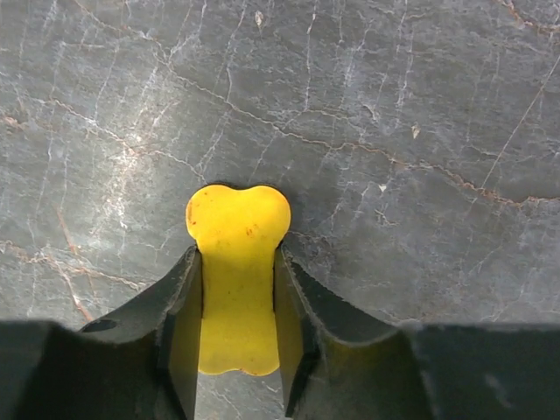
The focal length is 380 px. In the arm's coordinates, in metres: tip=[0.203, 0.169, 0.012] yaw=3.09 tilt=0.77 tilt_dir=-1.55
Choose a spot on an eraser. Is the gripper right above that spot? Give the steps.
Eraser: pixel (240, 227)
Where the gripper would land: (239, 253)
Offset right in the image ≈ 0.001 m
Offset up in the image ≈ 0.012 m
Image right, in the arm's axes = (cos(yaw), sin(yaw)) = (cos(3.09), sin(3.09)) = (-0.999, 0.052)
Image up, in the arm's axes = (-sin(yaw), cos(yaw)) = (-0.052, -0.999)
Move = offset right · image right + offset up · image up = 0.001 · (-0.999, 0.052) + 0.012 · (-0.052, -0.999) = (-0.002, -0.012) m
Target = tip + move = (0.203, 0.169) + (-0.002, -0.012) = (0.201, 0.157) m
Length of the move = √((-0.002)² + (-0.012)²) = 0.012 m
Lined up (within 0.02 m)? 0.012 < 0.02, so yes
